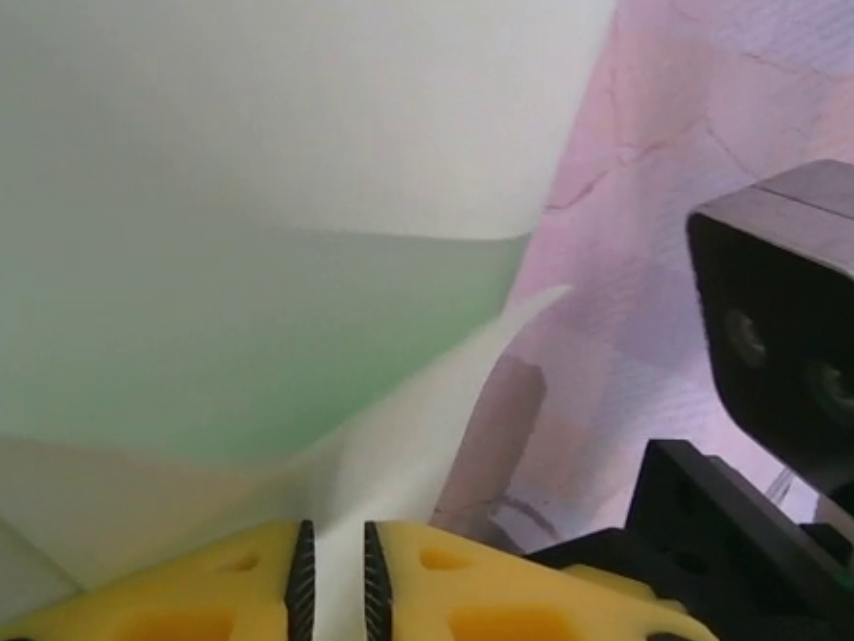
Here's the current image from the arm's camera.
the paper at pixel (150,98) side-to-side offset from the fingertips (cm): left: 1.5
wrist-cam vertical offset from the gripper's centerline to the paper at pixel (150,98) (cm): up: 5.9
